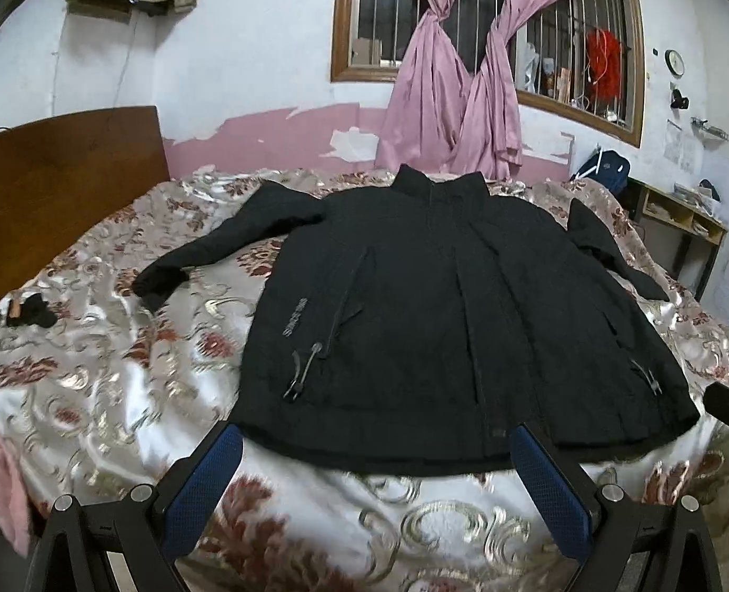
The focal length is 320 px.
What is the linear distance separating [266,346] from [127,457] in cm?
17.2

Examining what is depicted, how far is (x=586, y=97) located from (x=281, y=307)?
1.928 m

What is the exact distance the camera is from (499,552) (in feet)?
0.585

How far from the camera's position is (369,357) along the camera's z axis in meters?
0.271

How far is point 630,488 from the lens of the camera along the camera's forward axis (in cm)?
19.4

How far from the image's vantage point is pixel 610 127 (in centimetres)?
124.0

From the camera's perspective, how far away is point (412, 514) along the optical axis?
0.676ft

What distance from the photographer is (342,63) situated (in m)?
1.219

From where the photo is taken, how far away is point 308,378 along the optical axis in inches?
9.95

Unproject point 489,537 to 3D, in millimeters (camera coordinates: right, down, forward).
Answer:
(97, 185, 187)

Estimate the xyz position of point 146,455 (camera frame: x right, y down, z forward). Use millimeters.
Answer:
(-180, 123, 196)

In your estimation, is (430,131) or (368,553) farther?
(430,131)

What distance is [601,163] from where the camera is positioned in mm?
1227

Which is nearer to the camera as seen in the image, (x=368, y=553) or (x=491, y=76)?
(x=368, y=553)

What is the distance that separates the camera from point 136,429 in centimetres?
22.2

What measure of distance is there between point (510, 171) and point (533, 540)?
1579 millimetres

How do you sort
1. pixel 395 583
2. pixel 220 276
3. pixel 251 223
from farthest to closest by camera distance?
pixel 251 223, pixel 220 276, pixel 395 583

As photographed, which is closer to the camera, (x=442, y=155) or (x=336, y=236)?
(x=336, y=236)

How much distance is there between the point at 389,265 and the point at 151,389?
11.24 inches

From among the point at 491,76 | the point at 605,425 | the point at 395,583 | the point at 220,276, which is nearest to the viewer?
the point at 395,583

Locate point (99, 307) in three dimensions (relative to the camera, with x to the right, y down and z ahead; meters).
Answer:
(-0.532, 0.005, 0.491)

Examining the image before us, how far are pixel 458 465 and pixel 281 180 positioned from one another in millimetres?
1173

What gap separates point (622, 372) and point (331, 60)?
5.152 feet
